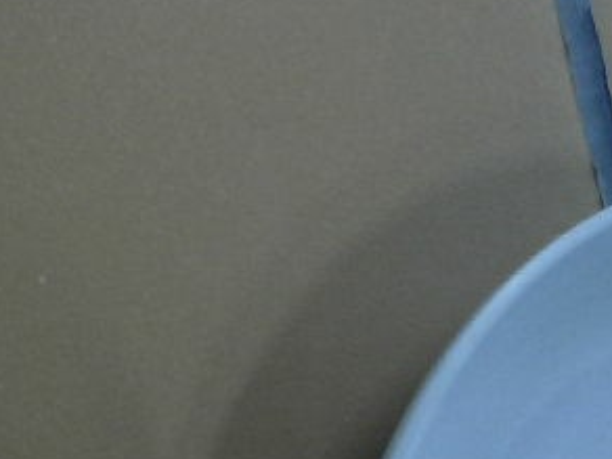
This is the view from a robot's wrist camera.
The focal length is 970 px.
<question>Say the depth of point <405, 183>. In millimetres, please.</question>
<answer>194 millimetres</answer>
<question>Distance of point <325, 158> from the lens? In millimetres, please.</question>
<answer>188 millimetres</answer>
<question>How do point <514, 443> and point <556, 9> compare, which is closer to the camera?</question>
<answer>Point <514, 443></answer>
<question>what is distance of point <573, 38> to the camera
In millimetres, please.</question>
<answer>218 millimetres</answer>
